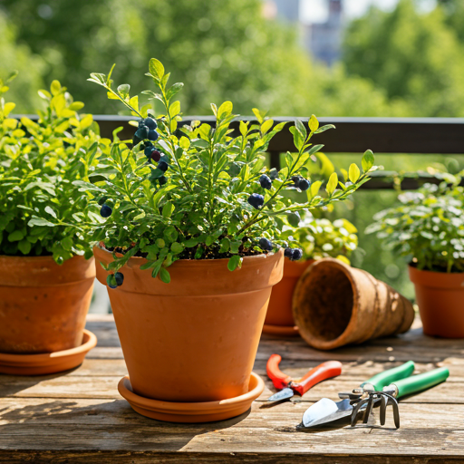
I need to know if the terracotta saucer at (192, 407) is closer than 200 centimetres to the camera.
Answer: Yes
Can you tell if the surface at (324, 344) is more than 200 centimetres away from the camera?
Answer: No
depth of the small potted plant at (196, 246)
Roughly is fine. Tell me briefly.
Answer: The small potted plant at (196, 246) sits about 87 centimetres away.
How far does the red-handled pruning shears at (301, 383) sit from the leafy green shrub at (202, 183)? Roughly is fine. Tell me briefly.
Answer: Somewhere around 29 centimetres.
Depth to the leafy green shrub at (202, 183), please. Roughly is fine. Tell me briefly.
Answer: Approximately 80 centimetres.
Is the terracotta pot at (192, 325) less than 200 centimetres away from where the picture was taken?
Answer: Yes
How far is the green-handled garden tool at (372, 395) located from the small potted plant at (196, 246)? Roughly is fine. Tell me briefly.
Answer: Just about 25 centimetres.
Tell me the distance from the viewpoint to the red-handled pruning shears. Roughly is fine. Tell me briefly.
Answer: The red-handled pruning shears sits about 94 centimetres away.
